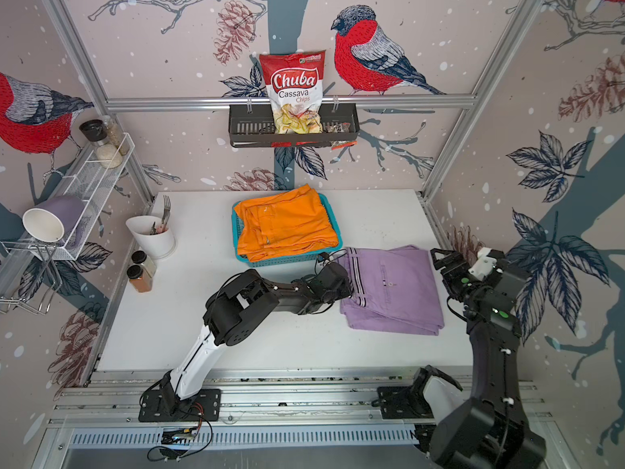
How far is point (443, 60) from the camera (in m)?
0.88
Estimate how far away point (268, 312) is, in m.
0.56
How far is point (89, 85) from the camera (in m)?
0.88
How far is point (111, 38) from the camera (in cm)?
81.6
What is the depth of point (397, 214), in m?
1.20
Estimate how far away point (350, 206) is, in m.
1.21
